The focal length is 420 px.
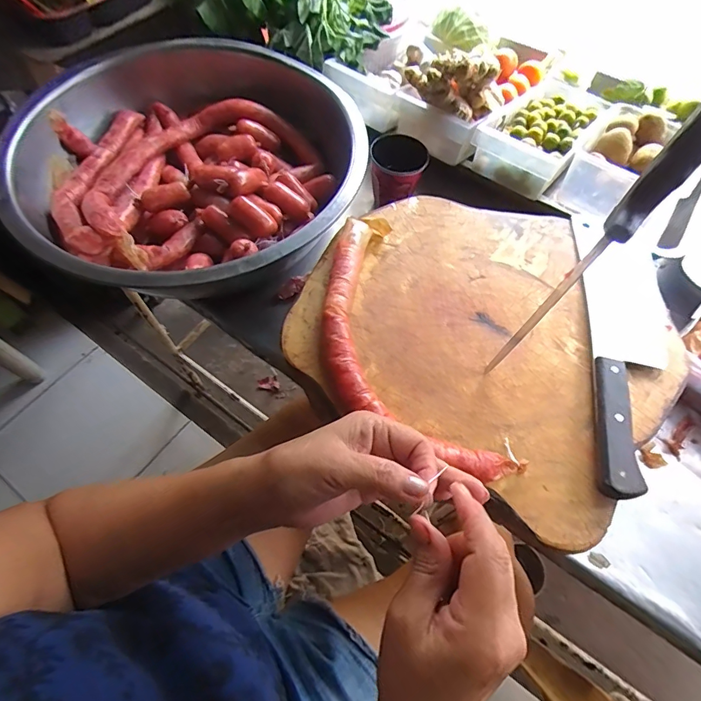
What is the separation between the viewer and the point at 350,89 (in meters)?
0.661

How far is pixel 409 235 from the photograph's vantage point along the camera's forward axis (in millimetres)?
528

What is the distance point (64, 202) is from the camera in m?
0.554

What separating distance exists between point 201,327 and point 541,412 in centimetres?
92.0

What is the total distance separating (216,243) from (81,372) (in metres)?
0.943

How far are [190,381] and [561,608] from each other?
1145 mm

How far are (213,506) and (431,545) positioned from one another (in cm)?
15.6

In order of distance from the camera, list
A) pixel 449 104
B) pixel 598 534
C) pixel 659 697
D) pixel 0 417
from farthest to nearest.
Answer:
pixel 0 417 → pixel 659 697 → pixel 449 104 → pixel 598 534

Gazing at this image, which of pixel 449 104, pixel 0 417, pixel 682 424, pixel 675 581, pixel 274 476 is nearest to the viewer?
pixel 274 476

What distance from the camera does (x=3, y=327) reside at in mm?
1194

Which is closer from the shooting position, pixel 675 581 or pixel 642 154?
pixel 675 581

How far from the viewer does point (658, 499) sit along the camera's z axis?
18.95 inches

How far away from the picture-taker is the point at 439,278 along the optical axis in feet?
1.630

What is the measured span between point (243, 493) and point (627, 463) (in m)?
0.328

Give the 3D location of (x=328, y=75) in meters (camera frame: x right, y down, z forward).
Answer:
(-0.035, -0.433, 0.661)

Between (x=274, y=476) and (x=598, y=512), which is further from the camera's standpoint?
(x=598, y=512)

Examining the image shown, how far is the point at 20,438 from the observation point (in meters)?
1.189

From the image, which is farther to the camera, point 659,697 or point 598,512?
point 659,697

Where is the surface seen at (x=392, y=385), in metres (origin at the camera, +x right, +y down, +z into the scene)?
(0.042, 0.035, 0.431)

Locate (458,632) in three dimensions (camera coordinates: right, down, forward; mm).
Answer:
(54, 142, 215)

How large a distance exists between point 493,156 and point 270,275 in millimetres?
370

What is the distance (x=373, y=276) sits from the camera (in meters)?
0.495

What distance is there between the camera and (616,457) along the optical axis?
1.233 feet
